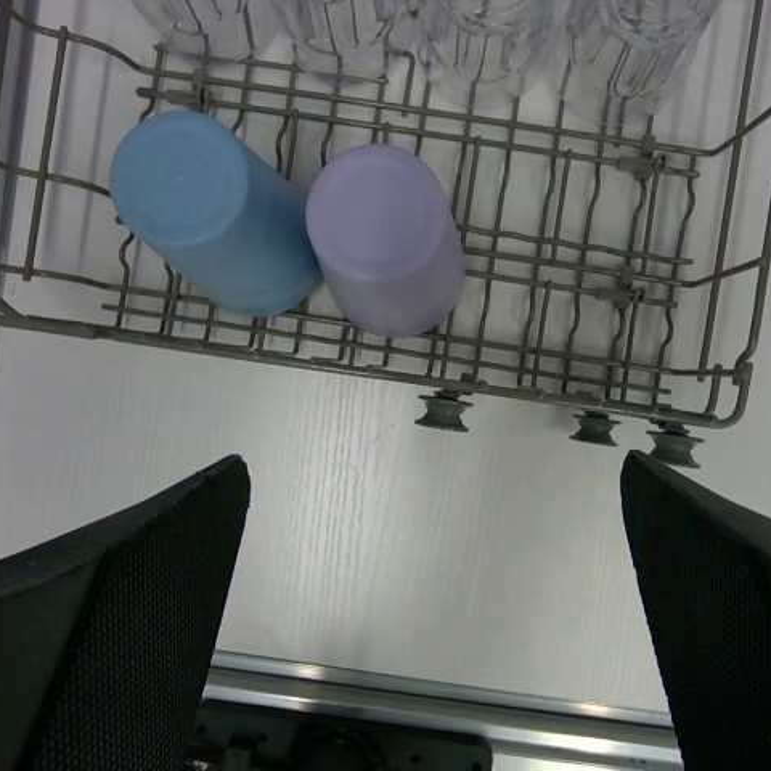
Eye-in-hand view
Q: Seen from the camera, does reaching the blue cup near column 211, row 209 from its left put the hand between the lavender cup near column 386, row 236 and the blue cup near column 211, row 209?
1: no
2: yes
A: 1
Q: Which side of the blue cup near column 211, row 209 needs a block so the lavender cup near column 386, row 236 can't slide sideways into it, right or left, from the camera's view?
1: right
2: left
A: 1
